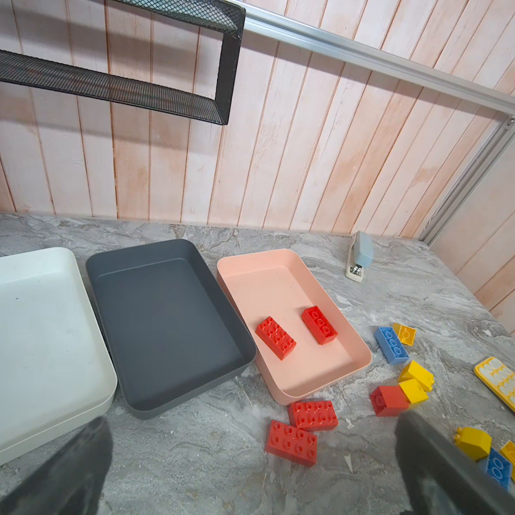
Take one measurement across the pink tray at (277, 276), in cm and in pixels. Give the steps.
Real size ≈ 26.6 cm
Edges: (259, 252), (327, 386)
Size in pixels = √((327 - 259)² + (386 - 252)²) = 150 px
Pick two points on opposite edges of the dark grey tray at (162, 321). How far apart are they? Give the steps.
Real size ≈ 18.9 cm
Edges: (107, 344), (220, 288)
Size in pixels = √((220 - 107)² + (344 - 288)²) = 126 px
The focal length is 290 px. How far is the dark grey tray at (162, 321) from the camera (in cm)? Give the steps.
Distance = focal length · real size / size in pixels = 290 · 18.9 / 126 = 43.5 cm
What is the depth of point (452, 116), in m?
0.701
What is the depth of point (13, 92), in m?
0.471
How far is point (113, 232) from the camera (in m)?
0.583
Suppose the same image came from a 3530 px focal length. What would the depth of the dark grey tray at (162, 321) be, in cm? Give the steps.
Distance = focal length · real size / size in pixels = 3530 · 18.9 / 126 = 529.5 cm
